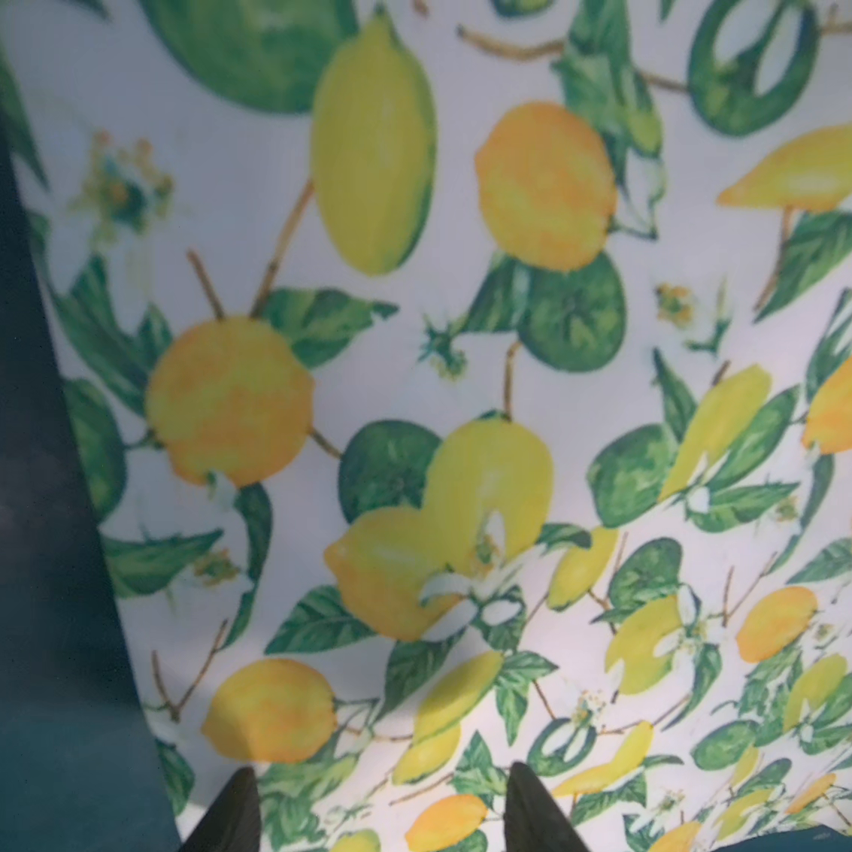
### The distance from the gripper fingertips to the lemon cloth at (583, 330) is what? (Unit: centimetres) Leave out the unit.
7.9

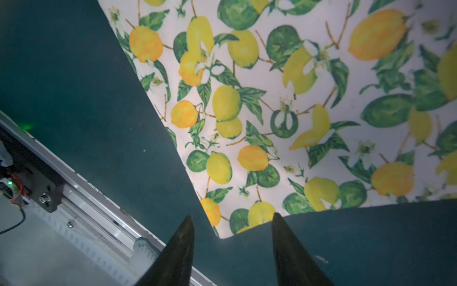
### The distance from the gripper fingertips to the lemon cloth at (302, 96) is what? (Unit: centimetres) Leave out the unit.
9.3

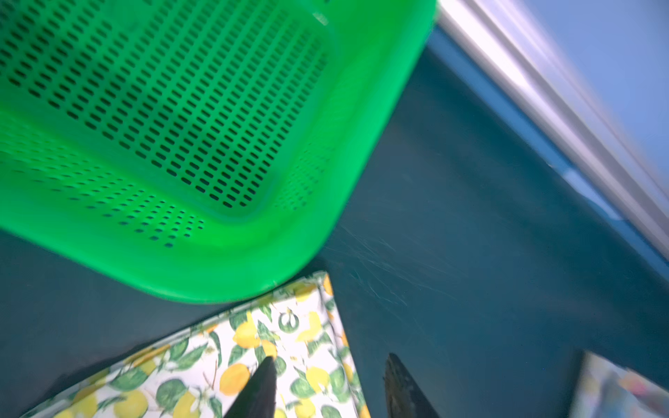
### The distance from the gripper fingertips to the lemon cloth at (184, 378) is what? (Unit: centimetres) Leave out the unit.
16.7

